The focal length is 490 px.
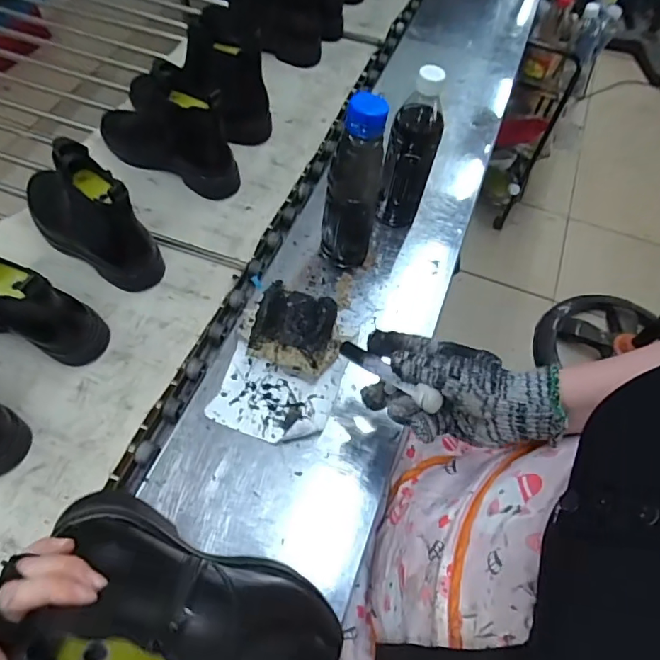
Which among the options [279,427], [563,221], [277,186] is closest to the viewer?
[279,427]

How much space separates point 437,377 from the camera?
1.359ft

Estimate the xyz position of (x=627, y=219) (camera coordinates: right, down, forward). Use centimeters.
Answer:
(103.5, -38.3, 170.5)

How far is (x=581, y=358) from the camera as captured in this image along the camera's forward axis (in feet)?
4.771

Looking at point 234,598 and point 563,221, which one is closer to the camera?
point 234,598

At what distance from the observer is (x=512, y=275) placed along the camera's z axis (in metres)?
1.678

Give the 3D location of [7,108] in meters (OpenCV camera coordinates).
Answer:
(-0.534, -0.366, 0.811)

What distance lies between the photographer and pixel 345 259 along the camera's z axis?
0.634 metres

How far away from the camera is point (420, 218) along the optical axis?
2.300 feet

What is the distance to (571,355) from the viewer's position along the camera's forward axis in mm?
1457

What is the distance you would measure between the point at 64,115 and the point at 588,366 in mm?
873

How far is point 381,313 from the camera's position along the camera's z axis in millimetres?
619

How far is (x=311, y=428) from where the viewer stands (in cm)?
52.1

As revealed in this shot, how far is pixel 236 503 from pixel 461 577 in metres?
0.227

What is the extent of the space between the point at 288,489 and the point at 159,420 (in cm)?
17.8

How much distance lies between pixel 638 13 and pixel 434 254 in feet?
7.259

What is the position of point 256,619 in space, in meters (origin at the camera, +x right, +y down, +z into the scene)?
(-0.054, 0.214, 0.362)

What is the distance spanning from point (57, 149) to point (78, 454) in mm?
334

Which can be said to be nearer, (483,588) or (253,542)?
(483,588)

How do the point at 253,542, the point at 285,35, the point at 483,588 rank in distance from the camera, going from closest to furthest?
the point at 483,588 → the point at 253,542 → the point at 285,35

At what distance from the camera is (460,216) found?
2.347 feet

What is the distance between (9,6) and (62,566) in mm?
1144

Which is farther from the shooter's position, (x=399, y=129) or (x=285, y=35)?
(x=285, y=35)
